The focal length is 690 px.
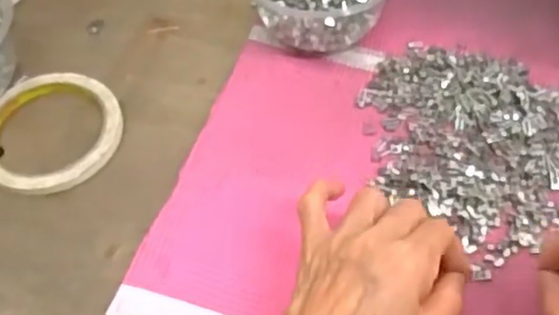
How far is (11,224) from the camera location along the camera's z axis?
46.0cm

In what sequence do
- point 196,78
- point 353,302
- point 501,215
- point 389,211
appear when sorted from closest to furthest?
point 353,302 → point 389,211 → point 501,215 → point 196,78

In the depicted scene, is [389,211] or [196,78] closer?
[389,211]

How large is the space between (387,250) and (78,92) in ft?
0.90

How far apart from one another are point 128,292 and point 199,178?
8.8 cm

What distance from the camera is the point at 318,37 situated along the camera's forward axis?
0.49 m

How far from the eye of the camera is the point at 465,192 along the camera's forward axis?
431 mm

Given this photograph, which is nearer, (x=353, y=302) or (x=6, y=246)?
(x=353, y=302)

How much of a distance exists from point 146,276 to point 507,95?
26.4 centimetres

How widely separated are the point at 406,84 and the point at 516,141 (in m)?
0.09

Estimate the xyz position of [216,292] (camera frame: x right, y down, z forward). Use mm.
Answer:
(-37, 80, 418)

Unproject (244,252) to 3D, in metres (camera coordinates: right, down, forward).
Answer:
(-0.021, 0.058, 0.433)

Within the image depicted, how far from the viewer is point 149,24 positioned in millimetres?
551

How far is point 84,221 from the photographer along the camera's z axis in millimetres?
459

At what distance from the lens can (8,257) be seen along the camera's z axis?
0.45 m

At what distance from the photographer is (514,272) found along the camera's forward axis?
40.4 centimetres

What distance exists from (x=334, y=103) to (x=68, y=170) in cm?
18.6

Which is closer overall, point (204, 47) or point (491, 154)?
point (491, 154)

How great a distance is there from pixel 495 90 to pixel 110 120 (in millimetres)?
268

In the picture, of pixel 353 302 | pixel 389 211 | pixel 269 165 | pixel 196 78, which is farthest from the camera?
pixel 196 78

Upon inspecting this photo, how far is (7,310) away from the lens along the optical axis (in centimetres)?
43.2

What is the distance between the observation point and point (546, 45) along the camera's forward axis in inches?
19.69

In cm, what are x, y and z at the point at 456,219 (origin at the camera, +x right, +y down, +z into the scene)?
(11.0, 3.9, 42.3)
